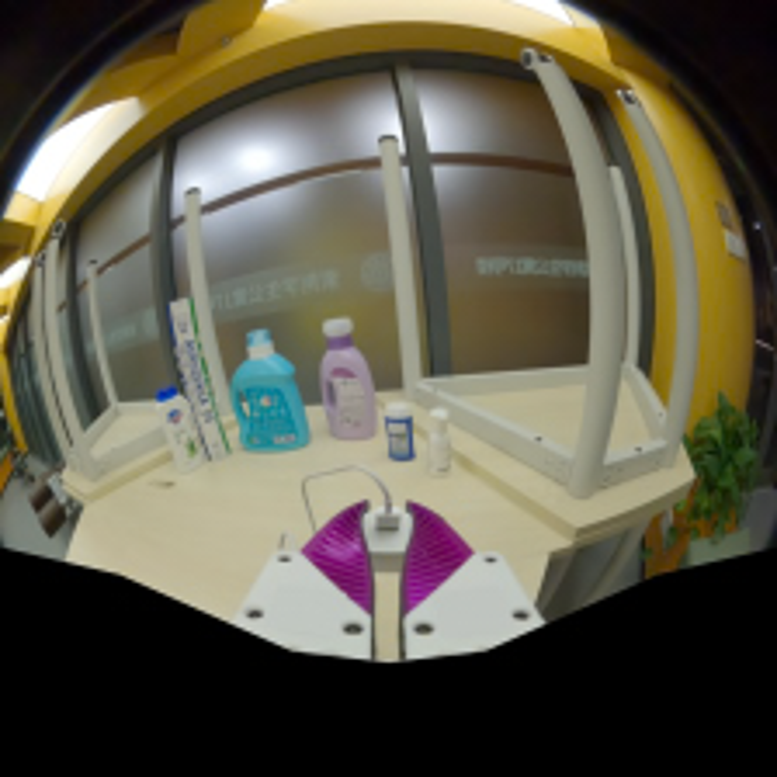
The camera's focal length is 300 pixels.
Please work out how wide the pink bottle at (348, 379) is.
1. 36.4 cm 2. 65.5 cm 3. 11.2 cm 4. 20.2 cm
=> 3
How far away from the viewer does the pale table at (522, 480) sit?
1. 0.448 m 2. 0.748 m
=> 1
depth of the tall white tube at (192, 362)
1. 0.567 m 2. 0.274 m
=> 1
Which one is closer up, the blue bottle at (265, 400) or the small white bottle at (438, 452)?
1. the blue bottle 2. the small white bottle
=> 2
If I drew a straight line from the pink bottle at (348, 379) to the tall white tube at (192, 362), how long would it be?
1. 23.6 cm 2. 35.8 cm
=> 2
